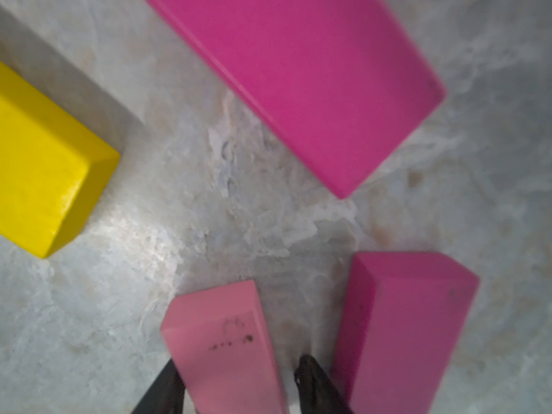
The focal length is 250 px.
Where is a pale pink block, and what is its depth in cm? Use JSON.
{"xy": [221, 325], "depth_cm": 7.1}
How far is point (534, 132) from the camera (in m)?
0.070
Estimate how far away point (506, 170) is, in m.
0.073
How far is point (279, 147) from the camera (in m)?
0.070
